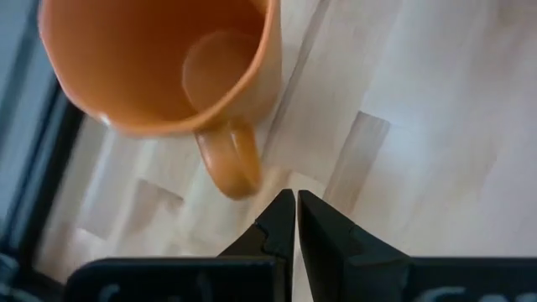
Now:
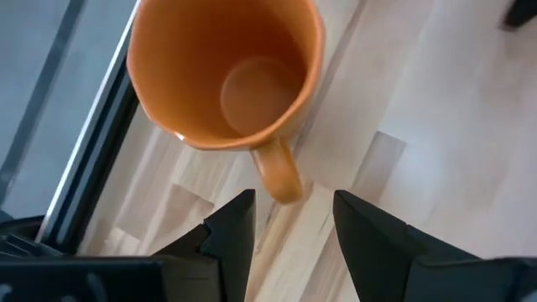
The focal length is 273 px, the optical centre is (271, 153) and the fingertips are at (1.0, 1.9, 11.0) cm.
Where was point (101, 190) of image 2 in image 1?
[58, 189]
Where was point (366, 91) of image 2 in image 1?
[346, 67]
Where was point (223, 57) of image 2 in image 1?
[177, 32]
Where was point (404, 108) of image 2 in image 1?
[388, 84]
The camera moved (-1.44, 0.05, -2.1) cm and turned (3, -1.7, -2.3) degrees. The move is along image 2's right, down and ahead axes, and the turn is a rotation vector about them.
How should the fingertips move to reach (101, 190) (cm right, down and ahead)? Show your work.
In image 1: (58, 189)
Lens distortion: small
Without the rotation = (58, 189) rotated by (-3, 1.7, 2.3) degrees = (68, 194)
Parallax in x = 68 − 101 = -33 px
Pixels from centre = 68 − 271 = -203 px
Depth = (focal length × move right − pixels from centre × move ahead) / parallax = (273 × (-1.44) − (-203) × (-2.1)) / (-33) = (-393.12 − 426.3) / (-33) = -819.42 / (-33) = 24.8 cm
Right of the camera ≈ -15.6 cm
Down from the camera ≈ 3.4 cm
Offset = (right, down, depth) − fingertips = (-15.6, 3.4, 24.8) − (1.0, 1.9, 11.0) = (-16.6, 1.5, 13.8) cm
Would the fingertips close on that exact spot? no
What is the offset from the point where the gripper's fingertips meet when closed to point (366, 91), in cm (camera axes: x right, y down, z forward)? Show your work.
In image 1: (346, 67)
Lens distortion: small
Without the rotation = (346, 67) rotated by (-3, 1.7, 2.3) degrees = (357, 85)
Parallax in x = 357 − 366 = -9 px, too small to triangulate
Estimated depth ≈ 21.7 cm
Right of the camera = (x − centre x) × depth / focal length = (366 − 271) × 21.7 / 273 = 7.6 cm
Down from the camera = (y − centre y) × depth / focal length = (91 − 153) × 21.7 / 273 = -4.9 cm
Offset = (right, down, depth) − fingertips = (7.6, -4.9, 21.7) − (1.0, 1.9, 11.0) = (6.6, -6.8, 10.7) cm
Would the fingertips close on that exact spot? no
